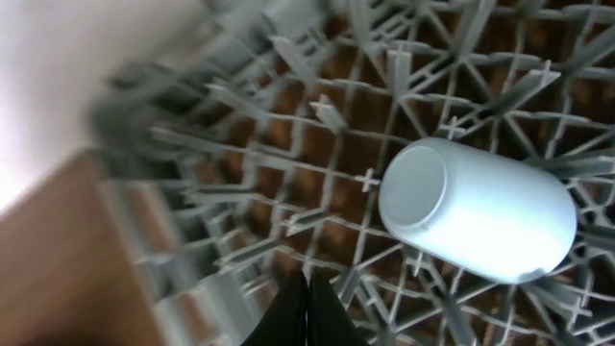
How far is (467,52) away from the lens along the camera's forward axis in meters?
0.234

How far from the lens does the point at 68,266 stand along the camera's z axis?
0.367 metres

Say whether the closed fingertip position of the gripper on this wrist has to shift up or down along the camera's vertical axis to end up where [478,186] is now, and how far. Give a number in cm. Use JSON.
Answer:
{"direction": "up", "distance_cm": 2.7}

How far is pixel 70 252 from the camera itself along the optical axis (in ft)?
1.207

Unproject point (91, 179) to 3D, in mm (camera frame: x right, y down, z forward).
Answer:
(-251, 9, 365)

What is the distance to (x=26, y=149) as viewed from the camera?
32.7cm

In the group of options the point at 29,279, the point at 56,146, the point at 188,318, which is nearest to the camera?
the point at 188,318

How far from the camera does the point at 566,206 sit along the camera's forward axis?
149 millimetres

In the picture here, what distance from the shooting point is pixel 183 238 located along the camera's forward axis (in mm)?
262

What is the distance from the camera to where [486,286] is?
8.98 inches

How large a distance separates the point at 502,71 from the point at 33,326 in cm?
56.8

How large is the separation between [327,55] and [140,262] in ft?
0.736

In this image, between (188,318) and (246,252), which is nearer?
(188,318)

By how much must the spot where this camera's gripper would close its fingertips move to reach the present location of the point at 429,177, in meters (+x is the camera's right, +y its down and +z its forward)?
(0.065, -0.032, 0.069)

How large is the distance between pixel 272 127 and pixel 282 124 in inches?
0.43

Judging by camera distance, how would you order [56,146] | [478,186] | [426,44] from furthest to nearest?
[56,146] → [426,44] → [478,186]

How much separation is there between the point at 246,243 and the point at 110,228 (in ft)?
0.579

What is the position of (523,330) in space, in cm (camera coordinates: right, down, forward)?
(15.7, 11.3, 22.1)

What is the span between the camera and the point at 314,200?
11.01 inches

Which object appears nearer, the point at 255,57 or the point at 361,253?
the point at 361,253

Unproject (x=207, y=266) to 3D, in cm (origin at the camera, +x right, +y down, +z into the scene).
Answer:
(-8.3, 8.1, 26.5)

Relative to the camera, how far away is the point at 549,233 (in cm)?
14.5

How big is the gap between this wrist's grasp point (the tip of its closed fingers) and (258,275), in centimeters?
20.1

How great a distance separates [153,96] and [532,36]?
1.001ft

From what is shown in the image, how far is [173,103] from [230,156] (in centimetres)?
7.0

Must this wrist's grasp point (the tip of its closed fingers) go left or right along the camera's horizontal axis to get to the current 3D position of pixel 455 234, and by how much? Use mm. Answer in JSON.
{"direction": "right", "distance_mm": 77}

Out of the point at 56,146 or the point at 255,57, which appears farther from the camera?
the point at 56,146
